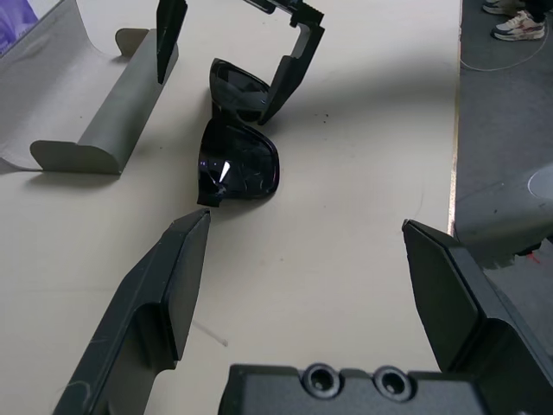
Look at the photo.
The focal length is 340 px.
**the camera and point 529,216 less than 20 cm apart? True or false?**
False

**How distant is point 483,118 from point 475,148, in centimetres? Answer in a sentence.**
From point 475,148 to point 483,118 it is 19.0 cm.

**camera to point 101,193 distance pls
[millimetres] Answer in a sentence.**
The range from the camera to point 101,193 is 221 mm.

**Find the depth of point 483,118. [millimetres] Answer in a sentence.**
The depth of point 483,118 is 1366 mm.

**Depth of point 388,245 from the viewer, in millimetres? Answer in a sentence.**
The z-distance from the camera to point 388,245 is 195 mm.

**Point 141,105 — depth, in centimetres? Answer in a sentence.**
Point 141,105 is at a depth of 25.3 cm.

